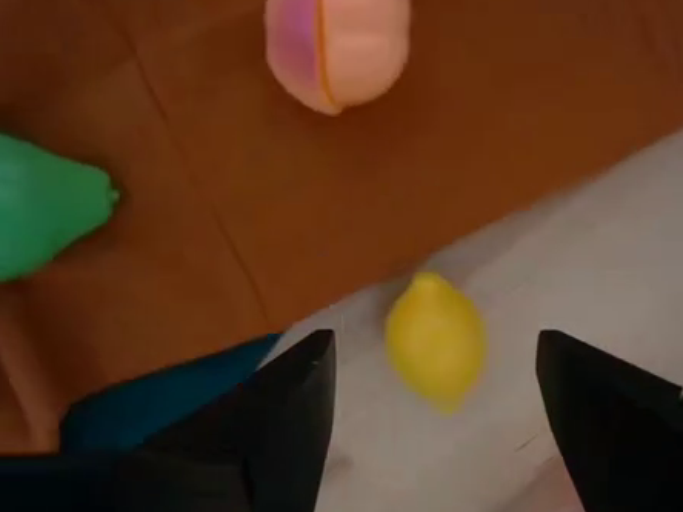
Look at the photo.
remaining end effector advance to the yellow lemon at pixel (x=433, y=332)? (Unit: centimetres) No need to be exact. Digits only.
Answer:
8
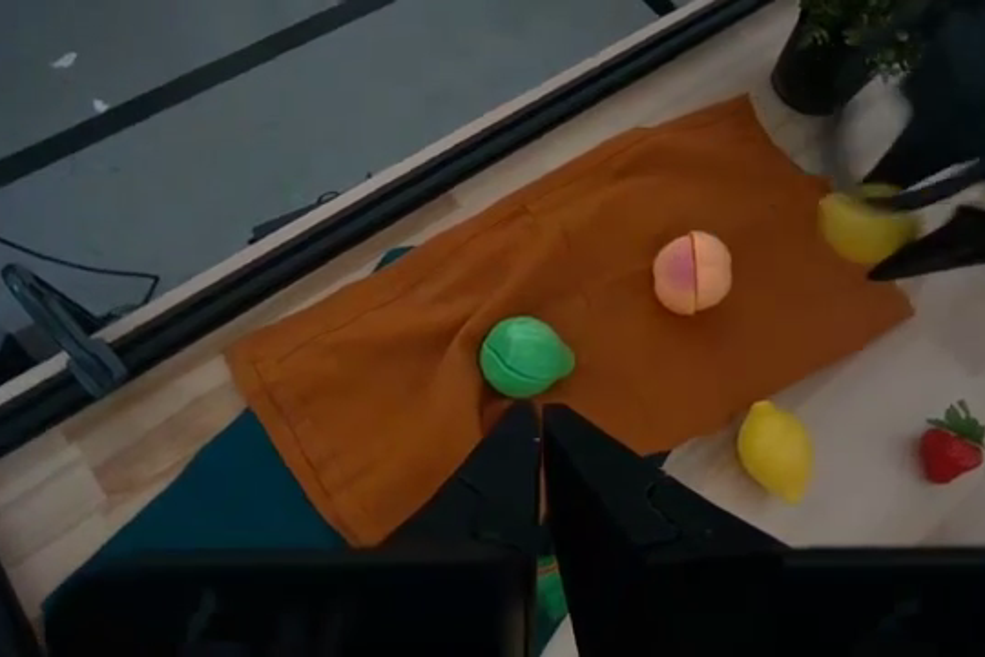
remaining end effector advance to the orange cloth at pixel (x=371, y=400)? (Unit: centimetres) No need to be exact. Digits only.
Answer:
24
